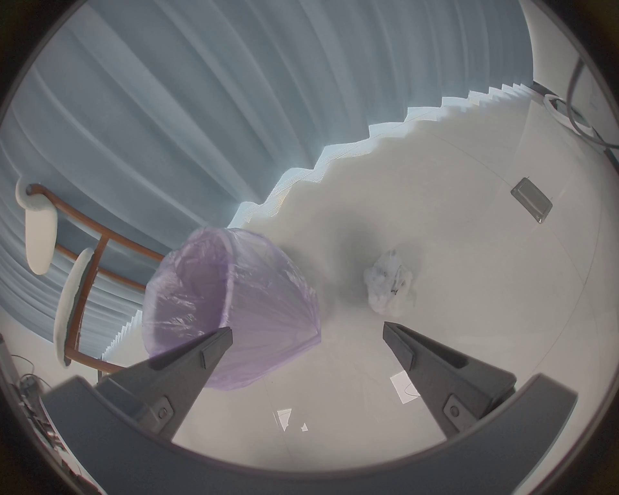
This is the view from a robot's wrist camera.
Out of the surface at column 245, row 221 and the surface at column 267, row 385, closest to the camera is the surface at column 267, row 385.
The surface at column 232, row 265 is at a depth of 16.8 cm.
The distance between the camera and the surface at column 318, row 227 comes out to 45.9 cm.
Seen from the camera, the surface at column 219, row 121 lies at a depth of 35.3 cm.
